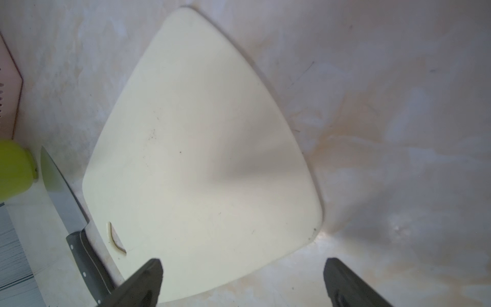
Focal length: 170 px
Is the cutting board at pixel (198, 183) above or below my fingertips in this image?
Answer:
above
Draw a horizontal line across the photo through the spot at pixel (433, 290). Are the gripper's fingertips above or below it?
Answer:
above
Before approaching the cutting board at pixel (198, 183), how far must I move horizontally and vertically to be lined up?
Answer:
4.0 cm to the left; 0.2 cm up
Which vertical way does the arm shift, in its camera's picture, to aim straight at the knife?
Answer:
down
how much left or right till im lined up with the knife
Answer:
22.0 cm to the left
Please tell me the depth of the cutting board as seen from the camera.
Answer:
approximately 15.0 cm
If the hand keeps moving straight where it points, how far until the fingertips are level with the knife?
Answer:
approximately 9.0 cm
